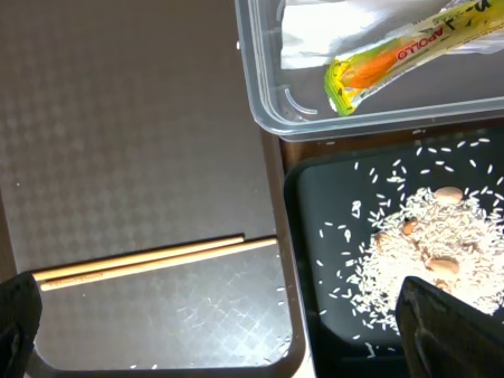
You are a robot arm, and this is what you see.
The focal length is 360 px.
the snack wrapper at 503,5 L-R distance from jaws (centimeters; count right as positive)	18.1
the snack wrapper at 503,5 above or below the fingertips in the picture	above
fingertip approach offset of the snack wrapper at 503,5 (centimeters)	17.9
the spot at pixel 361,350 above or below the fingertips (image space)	below
